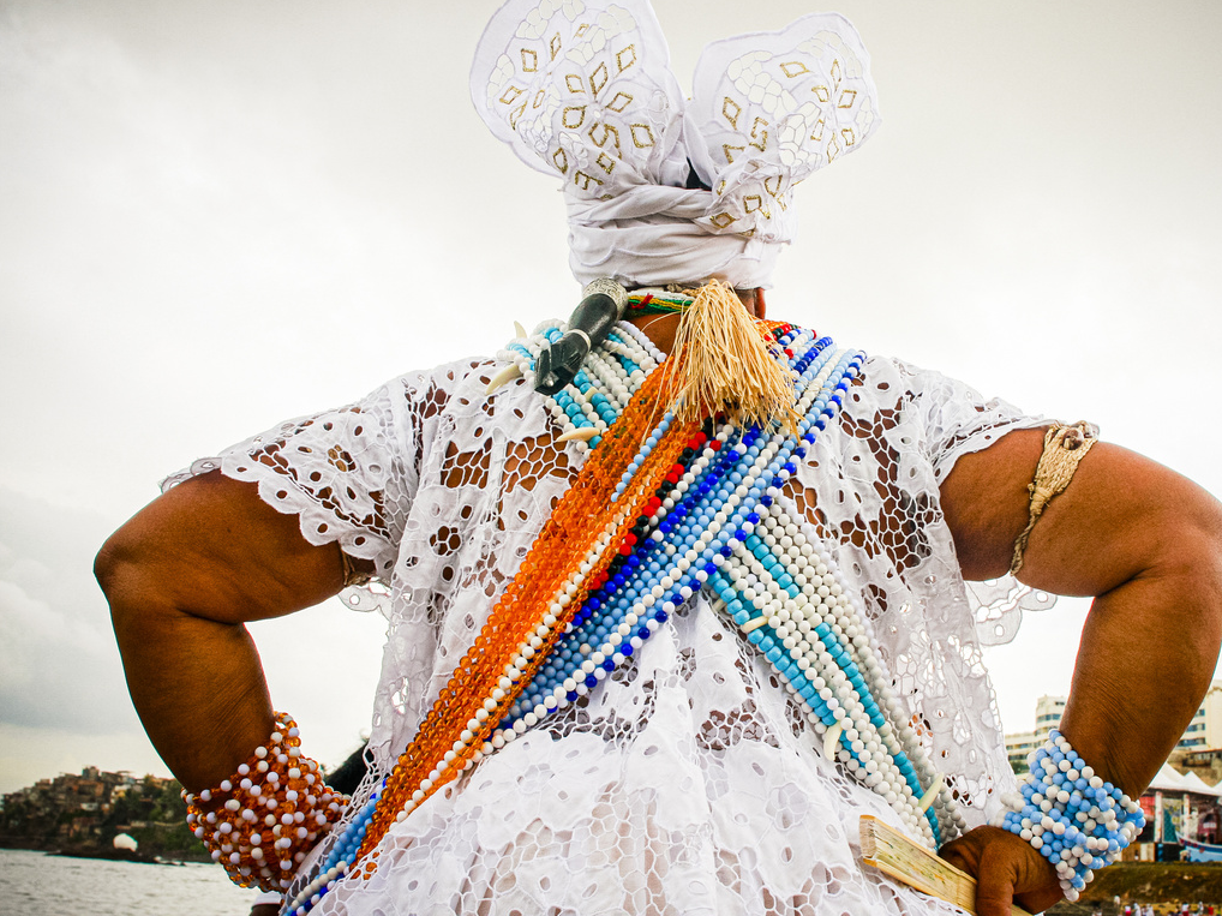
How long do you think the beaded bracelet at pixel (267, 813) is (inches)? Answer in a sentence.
The estimated length of the beaded bracelet at pixel (267, 813) is 5.4 inches.
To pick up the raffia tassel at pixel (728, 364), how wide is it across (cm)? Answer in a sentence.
The raffia tassel at pixel (728, 364) is roughly 11.7 centimetres across.
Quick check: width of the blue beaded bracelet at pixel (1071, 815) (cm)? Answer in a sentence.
The real width of the blue beaded bracelet at pixel (1071, 815) is roughly 8.2 centimetres.
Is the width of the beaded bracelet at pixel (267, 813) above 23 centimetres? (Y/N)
N.
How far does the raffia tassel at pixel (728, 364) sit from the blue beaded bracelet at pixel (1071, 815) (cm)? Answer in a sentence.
The blue beaded bracelet at pixel (1071, 815) and the raffia tassel at pixel (728, 364) are 45.0 centimetres apart.
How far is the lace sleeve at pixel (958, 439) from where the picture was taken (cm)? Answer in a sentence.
The lace sleeve at pixel (958, 439) appears at a camera distance of 89.9 centimetres.
